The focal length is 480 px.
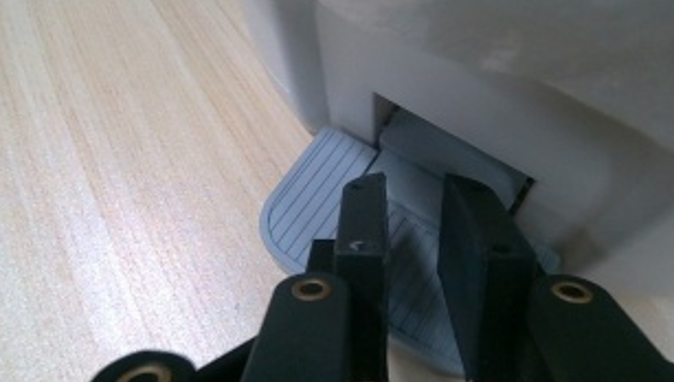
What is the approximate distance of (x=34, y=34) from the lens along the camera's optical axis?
16.1 centimetres

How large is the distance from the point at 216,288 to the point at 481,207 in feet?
0.236

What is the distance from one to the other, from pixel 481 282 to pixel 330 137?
0.050m

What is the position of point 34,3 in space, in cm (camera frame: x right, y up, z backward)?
(-10.3, 6.5, -16.8)

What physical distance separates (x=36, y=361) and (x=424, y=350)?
91 millimetres

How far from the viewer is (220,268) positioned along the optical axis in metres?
0.124

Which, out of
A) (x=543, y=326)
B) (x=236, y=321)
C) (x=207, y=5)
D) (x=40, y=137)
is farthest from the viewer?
(x=207, y=5)

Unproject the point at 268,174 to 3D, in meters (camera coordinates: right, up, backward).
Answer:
(-0.019, 0.005, -0.136)

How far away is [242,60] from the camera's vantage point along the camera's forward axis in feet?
0.504

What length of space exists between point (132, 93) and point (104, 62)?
0.67 inches

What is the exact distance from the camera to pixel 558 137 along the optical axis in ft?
0.218

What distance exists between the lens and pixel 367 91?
8.8 cm

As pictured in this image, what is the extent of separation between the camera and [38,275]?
0.125 m

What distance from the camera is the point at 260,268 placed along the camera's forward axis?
0.406 ft

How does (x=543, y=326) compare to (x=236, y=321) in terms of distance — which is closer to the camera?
(x=543, y=326)

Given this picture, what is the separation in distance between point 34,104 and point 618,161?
15.7 cm

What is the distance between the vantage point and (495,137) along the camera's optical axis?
0.252 feet

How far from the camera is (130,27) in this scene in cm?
16.1

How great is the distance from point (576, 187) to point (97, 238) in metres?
0.116

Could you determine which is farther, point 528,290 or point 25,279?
point 25,279

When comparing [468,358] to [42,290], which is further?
[42,290]

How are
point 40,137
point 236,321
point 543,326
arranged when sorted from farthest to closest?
point 40,137 > point 236,321 > point 543,326

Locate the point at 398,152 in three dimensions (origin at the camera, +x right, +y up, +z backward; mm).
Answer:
(13, 8, -99)
